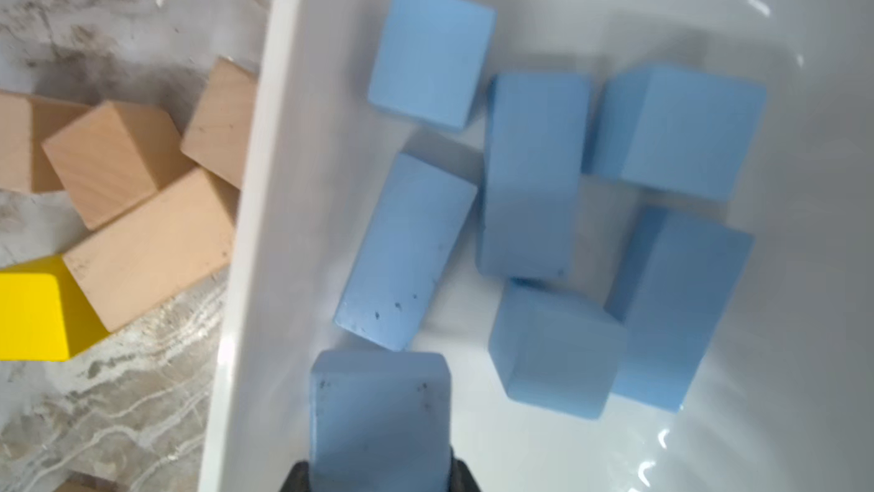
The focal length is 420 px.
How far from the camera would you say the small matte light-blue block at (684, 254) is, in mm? 132 millimeters
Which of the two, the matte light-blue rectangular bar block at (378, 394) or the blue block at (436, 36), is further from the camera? the blue block
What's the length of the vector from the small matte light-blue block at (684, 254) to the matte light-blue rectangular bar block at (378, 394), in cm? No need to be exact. 11 centimeters
